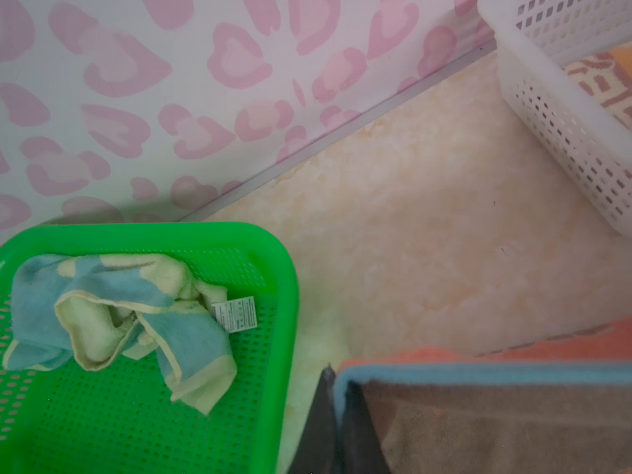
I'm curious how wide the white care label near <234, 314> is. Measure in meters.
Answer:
roughly 0.040 m
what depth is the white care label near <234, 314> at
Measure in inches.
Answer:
roughly 11.2 in
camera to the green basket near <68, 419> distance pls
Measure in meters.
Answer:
roughly 0.299 m
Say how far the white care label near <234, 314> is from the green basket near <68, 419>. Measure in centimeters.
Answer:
roughly 21.5 cm
